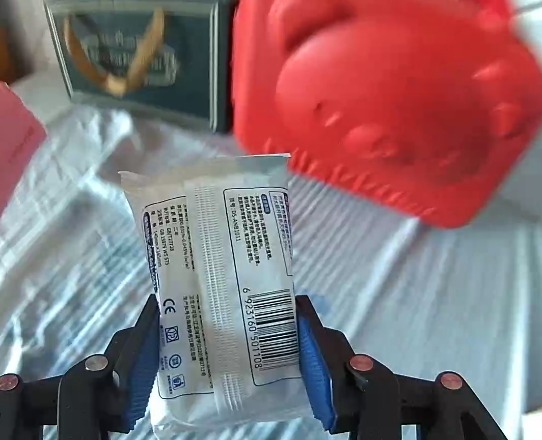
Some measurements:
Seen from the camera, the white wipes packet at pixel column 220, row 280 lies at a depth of 4 inches.
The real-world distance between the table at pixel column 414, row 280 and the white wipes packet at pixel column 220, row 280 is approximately 10 inches.
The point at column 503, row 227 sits 13 inches from the camera.
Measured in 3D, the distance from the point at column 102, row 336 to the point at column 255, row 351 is 7 inches.
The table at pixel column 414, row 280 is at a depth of 11 inches.
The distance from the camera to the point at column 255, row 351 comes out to 4 inches.
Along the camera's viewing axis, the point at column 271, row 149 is 13 inches out.
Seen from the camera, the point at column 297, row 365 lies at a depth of 4 inches.
